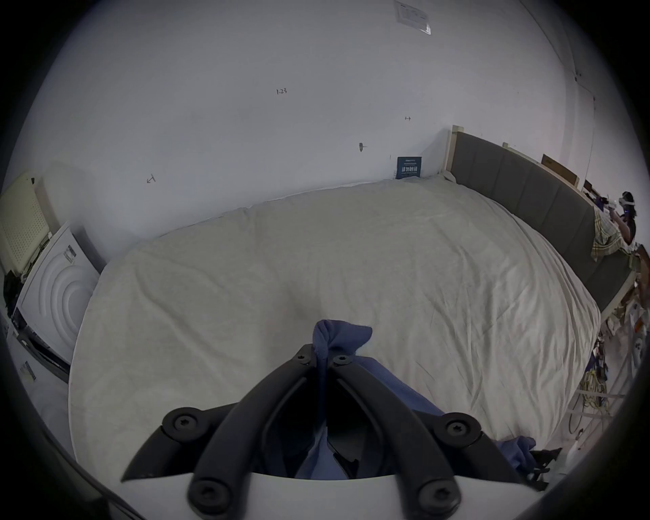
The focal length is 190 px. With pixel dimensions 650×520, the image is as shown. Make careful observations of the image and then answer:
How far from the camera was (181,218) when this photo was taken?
74.5cm

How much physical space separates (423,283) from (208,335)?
495 mm

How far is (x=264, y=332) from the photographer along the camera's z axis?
349mm

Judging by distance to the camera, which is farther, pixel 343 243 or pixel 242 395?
pixel 343 243

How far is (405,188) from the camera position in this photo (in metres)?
0.809

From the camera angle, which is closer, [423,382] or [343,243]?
[423,382]

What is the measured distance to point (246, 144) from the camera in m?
0.653

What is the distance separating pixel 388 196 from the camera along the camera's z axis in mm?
743

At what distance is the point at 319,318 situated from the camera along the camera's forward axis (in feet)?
1.209

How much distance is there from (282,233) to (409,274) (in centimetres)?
38.5

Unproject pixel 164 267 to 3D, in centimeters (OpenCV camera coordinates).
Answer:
(-54.0, 2.2, 49.8)

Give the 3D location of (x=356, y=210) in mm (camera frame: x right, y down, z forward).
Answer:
(112, -179, 665)

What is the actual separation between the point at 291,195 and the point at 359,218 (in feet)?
1.127

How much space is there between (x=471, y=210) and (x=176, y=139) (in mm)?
1256

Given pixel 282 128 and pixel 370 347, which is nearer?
pixel 370 347

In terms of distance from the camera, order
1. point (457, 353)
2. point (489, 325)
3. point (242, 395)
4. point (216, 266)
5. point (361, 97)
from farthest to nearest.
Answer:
point (361, 97) → point (216, 266) → point (489, 325) → point (457, 353) → point (242, 395)

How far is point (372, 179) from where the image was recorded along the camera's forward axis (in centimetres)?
93.2

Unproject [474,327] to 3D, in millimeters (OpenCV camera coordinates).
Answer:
(321, 143, 319)

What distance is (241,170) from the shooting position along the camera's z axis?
2.352ft

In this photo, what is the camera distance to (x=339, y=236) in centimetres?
55.8

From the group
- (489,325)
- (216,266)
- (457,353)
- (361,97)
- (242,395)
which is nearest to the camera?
(242,395)

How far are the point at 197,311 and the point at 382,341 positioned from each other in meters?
0.412

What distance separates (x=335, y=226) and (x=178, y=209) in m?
0.741
